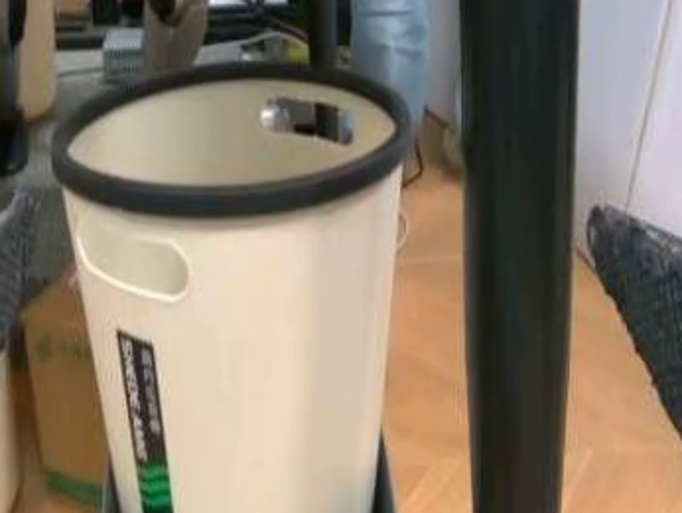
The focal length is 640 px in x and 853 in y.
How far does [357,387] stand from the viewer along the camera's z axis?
38.1 centimetres

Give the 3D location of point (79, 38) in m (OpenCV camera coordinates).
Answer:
(-0.722, -0.452, 1.663)

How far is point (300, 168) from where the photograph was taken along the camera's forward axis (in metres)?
0.499

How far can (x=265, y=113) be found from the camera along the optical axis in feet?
1.619

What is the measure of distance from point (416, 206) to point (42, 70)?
79.6 cm

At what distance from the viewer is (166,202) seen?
297 millimetres

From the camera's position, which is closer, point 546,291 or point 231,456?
point 546,291

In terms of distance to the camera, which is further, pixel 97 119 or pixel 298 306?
pixel 97 119

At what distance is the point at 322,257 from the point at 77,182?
13.1cm

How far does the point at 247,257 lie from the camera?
30.9 cm

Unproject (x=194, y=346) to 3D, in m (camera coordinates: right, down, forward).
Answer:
(-0.077, 0.035, 0.327)

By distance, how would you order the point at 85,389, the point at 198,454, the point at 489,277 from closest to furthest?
the point at 489,277 < the point at 198,454 < the point at 85,389

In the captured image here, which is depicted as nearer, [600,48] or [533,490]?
[533,490]

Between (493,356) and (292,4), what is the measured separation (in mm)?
1738

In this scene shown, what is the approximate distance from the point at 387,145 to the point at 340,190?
0.141 feet

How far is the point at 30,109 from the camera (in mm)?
1236

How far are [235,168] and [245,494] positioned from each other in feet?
0.667

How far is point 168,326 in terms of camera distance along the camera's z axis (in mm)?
323

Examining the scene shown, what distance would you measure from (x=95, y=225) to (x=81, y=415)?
1.261 feet

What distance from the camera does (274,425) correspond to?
35.3 centimetres

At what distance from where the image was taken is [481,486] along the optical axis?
32.9 cm

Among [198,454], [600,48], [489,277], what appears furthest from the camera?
[600,48]

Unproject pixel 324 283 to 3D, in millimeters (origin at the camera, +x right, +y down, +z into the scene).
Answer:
(-10, 10, 331)
